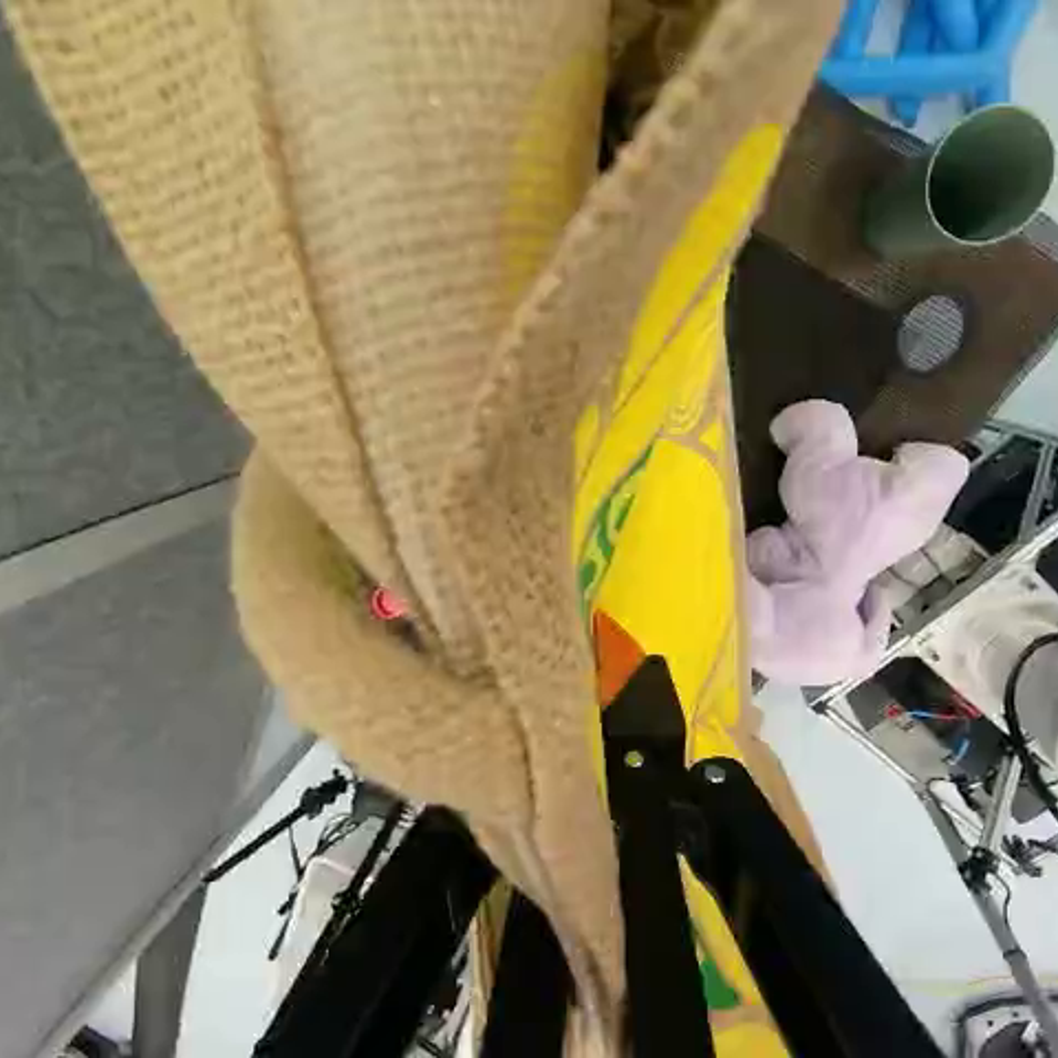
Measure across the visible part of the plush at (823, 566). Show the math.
Real span ≈ 23.8 cm
Edge pixels: (780, 680), (866, 458)
Span in pixels = √((866 - 780)² + (680 - 458)²) = 238 px
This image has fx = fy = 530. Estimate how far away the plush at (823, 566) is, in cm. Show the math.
Distance from the camera = focal length · real span / span in pixels = 530 · 23.8 / 238 = 53.0 cm
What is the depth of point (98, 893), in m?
0.65
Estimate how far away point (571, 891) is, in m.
0.09
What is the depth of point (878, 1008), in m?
0.08
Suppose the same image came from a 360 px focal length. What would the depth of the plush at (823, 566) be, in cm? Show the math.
Distance from the camera = focal length · real span / span in pixels = 360 · 23.8 / 238 = 36.0 cm
